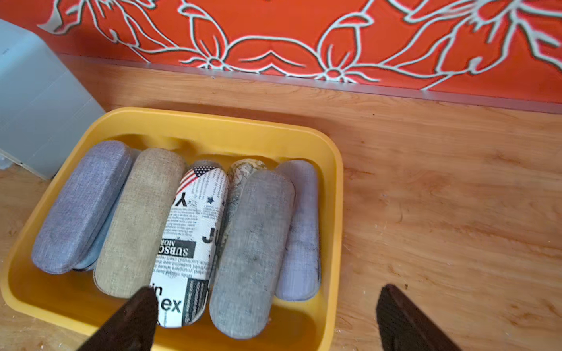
greater camera distance (the spot at pixel 240,45, the spot at pixel 143,334) = spot at pixel 240,45
lens-to-spot at pixel 489,125 distance (m) = 0.42
depth of the spot at pixel 486,81 (m) = 0.44
estimated depth of the spot at pixel 295,99 (m) = 0.46
the spot at pixel 327,229 depth (from camera) (m) = 0.32
direct distance the spot at pixel 295,99–the spot at pixel 396,12 (m) = 0.19
